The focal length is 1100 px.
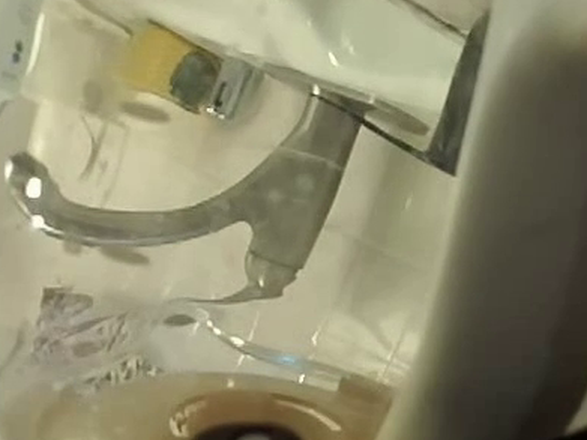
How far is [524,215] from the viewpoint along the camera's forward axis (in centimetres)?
13.9

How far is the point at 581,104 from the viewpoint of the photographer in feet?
0.443

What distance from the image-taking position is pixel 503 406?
141mm

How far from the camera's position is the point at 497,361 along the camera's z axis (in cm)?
14.1

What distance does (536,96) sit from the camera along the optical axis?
13.6 cm

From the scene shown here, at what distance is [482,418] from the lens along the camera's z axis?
0.142 metres

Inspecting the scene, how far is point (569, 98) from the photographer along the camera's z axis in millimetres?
135
